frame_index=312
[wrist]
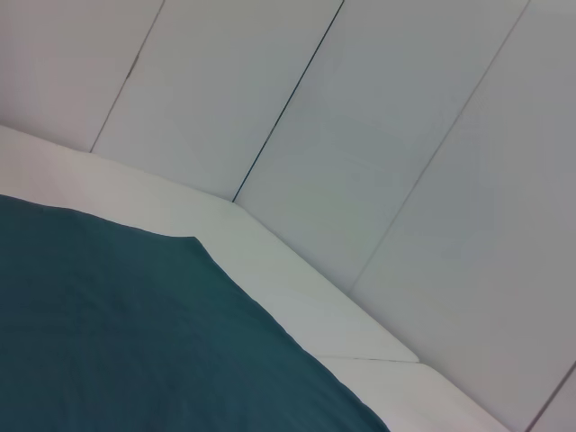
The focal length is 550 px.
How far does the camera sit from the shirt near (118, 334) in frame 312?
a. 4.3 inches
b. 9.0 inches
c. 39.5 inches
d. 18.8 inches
d
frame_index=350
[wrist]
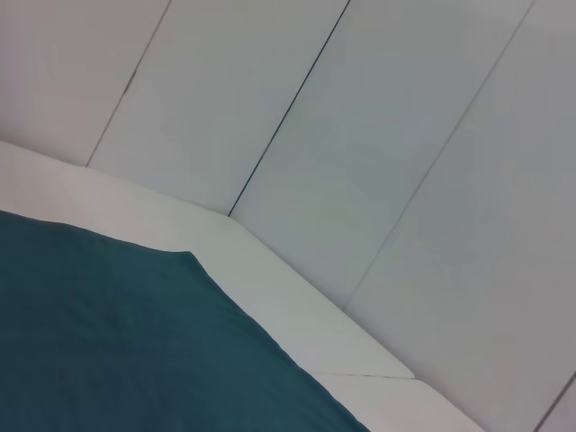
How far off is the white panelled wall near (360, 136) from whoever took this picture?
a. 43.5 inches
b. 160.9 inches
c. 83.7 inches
a
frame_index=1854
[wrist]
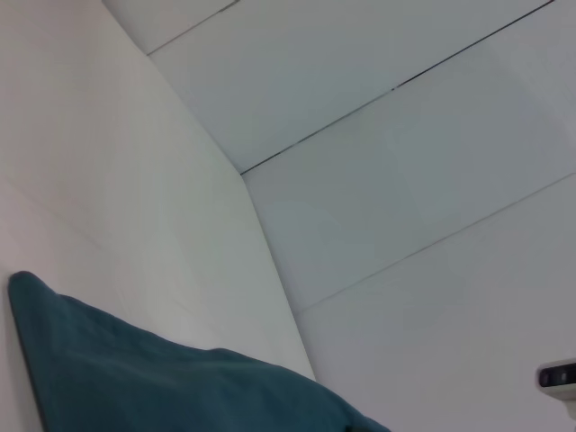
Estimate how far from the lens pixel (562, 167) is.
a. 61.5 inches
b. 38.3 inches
b
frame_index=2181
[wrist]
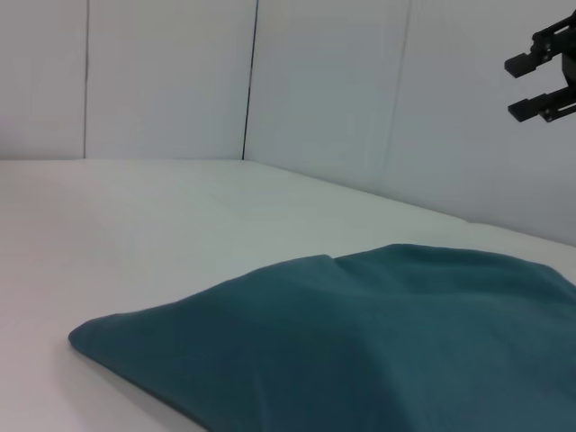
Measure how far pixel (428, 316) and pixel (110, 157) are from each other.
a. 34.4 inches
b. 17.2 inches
a
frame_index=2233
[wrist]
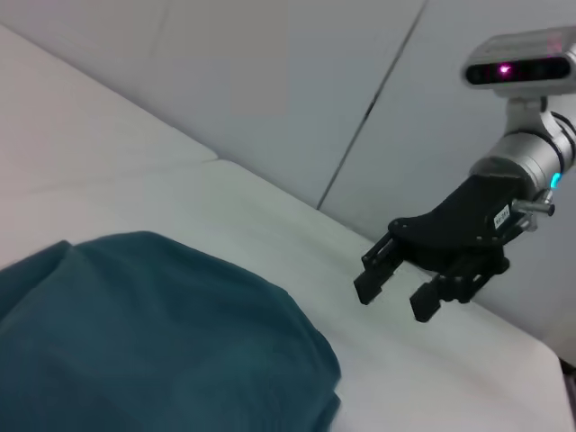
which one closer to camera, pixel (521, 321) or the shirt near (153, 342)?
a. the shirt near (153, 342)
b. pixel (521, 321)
a
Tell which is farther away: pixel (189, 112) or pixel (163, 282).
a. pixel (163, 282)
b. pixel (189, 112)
b
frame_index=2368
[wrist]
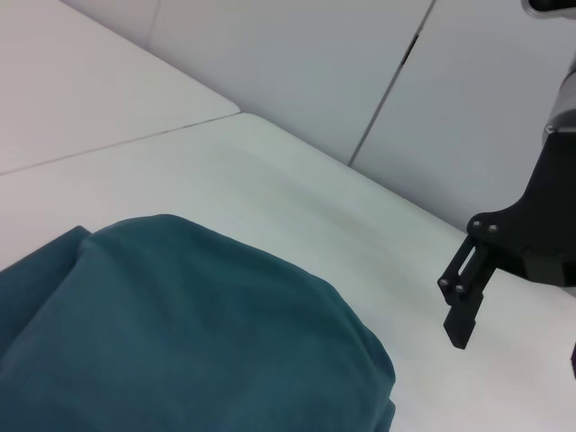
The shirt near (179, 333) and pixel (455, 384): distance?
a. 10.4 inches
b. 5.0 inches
a
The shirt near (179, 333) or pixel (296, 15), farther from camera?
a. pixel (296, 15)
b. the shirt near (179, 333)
a
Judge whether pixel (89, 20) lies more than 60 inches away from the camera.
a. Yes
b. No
b
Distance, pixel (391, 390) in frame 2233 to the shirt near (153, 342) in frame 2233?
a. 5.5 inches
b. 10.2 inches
b
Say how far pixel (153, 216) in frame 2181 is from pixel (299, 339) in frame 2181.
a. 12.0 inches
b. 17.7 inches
b
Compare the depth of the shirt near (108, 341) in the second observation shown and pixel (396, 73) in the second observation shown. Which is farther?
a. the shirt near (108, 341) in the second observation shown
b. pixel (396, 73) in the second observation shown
b
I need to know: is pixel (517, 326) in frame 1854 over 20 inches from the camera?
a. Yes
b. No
a
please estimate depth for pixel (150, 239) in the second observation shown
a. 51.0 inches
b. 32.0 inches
b
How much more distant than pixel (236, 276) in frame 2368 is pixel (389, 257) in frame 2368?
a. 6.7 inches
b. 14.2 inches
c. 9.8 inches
c
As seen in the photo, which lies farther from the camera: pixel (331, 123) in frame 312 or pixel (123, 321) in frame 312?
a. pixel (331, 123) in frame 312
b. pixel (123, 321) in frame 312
a
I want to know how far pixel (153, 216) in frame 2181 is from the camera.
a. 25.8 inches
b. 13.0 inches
a
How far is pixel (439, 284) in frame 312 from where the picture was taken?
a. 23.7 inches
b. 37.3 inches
b
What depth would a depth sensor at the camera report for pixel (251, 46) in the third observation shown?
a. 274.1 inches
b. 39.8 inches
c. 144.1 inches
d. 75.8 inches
b
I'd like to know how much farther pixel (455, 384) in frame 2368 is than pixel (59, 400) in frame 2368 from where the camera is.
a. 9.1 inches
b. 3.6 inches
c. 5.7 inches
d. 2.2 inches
a
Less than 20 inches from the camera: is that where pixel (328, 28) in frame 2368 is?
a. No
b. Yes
a
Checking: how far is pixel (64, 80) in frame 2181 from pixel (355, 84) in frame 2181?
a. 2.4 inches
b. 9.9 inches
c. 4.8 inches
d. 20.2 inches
d
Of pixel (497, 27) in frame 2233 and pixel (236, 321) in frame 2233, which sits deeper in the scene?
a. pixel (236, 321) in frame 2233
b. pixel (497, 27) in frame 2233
b
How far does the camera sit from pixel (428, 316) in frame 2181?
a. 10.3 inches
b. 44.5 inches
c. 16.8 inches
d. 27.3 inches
a
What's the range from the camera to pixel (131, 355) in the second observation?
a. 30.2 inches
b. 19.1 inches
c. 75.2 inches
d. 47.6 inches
b
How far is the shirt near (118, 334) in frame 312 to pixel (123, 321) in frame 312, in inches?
1.0 inches
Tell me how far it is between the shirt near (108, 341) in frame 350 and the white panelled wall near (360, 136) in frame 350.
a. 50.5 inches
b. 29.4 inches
b
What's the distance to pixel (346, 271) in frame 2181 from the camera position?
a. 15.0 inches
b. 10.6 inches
a
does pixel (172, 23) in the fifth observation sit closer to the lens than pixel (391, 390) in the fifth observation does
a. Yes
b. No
b
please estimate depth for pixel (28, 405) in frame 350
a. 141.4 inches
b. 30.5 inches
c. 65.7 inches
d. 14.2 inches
d
